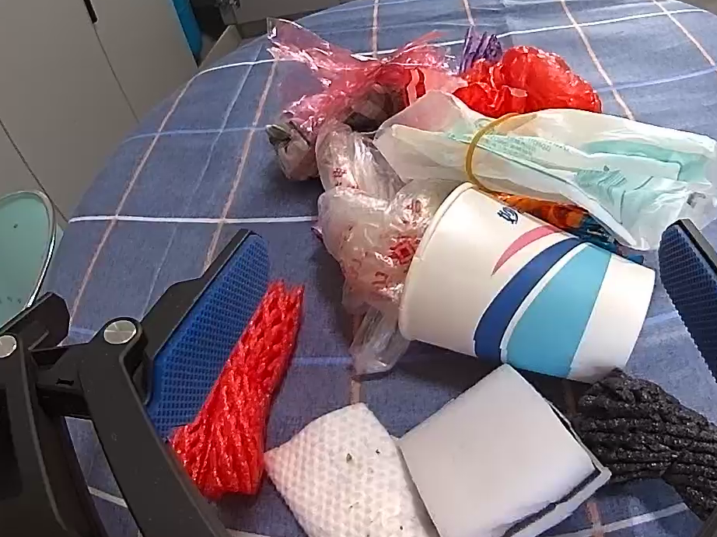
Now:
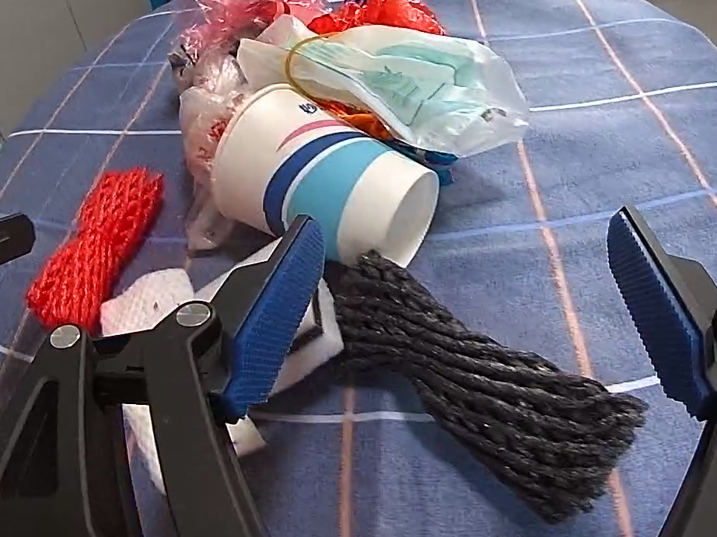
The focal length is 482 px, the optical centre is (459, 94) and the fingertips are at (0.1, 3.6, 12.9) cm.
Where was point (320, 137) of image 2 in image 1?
[538, 254]
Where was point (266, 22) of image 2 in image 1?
[392, 90]
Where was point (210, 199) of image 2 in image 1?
[389, 323]
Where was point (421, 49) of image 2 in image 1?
[641, 145]
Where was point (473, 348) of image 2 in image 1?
out of view
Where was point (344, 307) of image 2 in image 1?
[595, 432]
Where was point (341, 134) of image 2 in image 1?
[560, 246]
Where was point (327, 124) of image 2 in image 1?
[539, 235]
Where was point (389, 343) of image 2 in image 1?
[653, 460]
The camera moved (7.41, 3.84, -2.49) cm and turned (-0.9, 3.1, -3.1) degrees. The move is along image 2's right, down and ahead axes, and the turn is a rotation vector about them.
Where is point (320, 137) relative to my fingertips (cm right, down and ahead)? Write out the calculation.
Same point in image 1: (538, 254)
Lens distortion: small
Corrected for the turn = (538, 254) rotated by (0.9, -3.1, 3.1) degrees = (503, 248)
Shift in x = 503 - 320 = 183 px
Pixels from centre = 503 - 459 = 44 px
Depth = (focal length × move right - pixels from centre × move ahead) / shift = (482 × 7.41 - 44 × (-2.49)) / 183 = (3571.62 - (-109.56)) / 183 = 3681.18 / 183 = 20.1 cm
Right of the camera ≈ -6.0 cm
Down from the camera ≈ 1.8 cm
From the fingertips = (right, down, depth) - fingertips = (-6.0, 1.8, 20.1) - (0.1, 3.6, 12.9) = (-6.1, -1.8, 7.2) cm
Would the fingertips close on that exact spot? no
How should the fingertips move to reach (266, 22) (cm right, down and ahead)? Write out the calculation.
Same point in image 1: (392, 90)
Lens distortion: too large to triangulate
Depth by eye ≈ 29.7 cm
Right of the camera ≈ -12.7 cm
Down from the camera ≈ -4.8 cm
From the fingertips = (right, down, depth) - fingertips = (-12.7, -4.8, 29.7) - (0.1, 3.6, 12.9) = (-12.8, -8.4, 16.8) cm
Would the fingertips close on that exact spot? no
